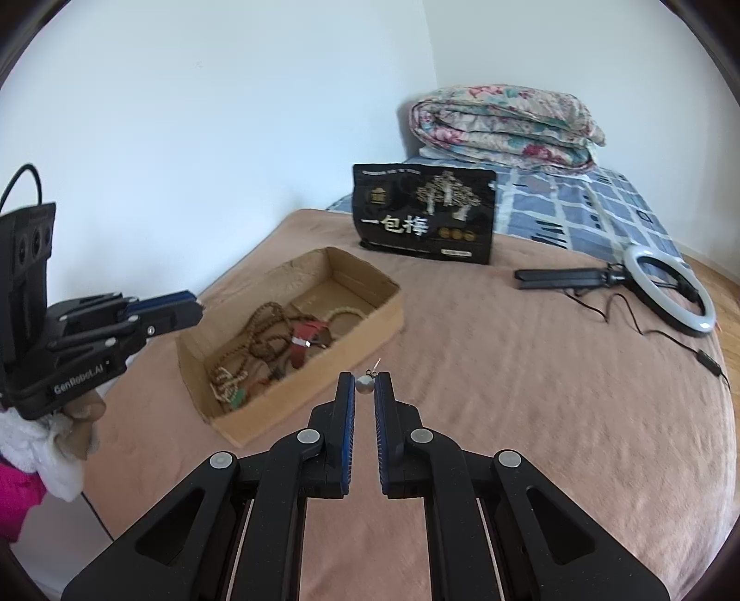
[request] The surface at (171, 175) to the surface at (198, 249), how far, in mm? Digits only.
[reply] 159
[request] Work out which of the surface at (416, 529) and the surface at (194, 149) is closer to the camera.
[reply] surface at (416, 529)
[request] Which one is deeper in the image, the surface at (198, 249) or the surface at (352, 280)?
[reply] surface at (198, 249)
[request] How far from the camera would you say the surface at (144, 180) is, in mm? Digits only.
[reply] 343
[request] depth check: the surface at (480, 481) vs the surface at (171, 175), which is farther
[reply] surface at (171, 175)
